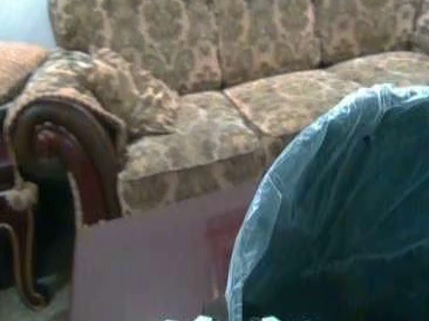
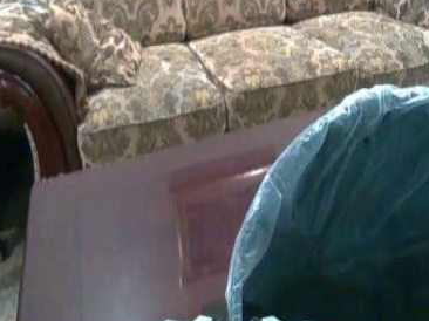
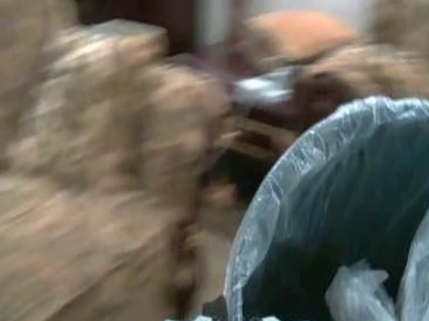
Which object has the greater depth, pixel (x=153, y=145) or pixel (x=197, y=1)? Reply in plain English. My answer is pixel (x=197, y=1).
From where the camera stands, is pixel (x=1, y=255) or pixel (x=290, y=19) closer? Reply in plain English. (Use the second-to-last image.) Pixel (x=1, y=255) is closest.
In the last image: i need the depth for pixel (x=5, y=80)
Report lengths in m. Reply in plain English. Approximately 1.29 meters.
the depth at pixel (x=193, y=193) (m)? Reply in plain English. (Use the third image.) About 1.20 meters.
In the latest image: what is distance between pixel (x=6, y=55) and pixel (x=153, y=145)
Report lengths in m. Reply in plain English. Roughly 0.58 meters in a straight line.
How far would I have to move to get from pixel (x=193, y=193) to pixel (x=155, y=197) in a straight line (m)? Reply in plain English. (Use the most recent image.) Approximately 0.12 meters.
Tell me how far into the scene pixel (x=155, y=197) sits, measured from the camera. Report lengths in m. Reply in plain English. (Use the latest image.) About 1.19 meters from the camera.
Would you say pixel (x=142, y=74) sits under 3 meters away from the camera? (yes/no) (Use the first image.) yes
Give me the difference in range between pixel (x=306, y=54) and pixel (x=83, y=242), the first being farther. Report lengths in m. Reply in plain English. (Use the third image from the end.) Estimated 1.11 meters.
